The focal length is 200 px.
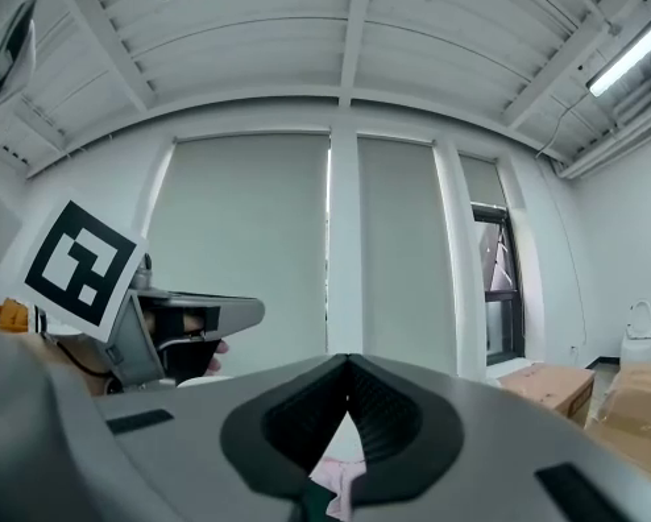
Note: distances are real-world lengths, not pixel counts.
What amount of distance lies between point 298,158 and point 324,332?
1.379 meters

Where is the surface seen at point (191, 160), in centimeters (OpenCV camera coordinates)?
(-124.4, -90.6, 156.0)

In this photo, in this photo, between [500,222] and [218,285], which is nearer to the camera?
[218,285]

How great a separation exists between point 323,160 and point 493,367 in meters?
2.361

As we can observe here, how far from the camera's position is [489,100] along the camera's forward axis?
1224mm

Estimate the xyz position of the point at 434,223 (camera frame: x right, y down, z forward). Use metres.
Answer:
(0.884, -0.309, 1.464)

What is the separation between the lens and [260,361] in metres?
1.262

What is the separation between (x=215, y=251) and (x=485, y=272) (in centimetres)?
241.5

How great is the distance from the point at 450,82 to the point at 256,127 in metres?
1.787

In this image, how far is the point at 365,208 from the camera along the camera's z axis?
1.485 meters

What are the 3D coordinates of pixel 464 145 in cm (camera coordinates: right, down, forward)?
(136.9, -117.1, 154.0)

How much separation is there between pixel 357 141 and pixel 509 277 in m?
2.008

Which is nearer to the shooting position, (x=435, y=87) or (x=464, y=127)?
(x=435, y=87)

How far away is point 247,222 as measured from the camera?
4.750 feet

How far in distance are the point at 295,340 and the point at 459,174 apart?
1.821 meters

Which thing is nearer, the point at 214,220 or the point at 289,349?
the point at 289,349

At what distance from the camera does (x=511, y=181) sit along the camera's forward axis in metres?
1.458

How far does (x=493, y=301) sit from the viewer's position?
146.8 centimetres

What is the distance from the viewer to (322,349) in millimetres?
1284

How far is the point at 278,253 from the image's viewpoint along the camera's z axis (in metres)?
1.405

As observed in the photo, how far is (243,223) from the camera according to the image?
56.87 inches
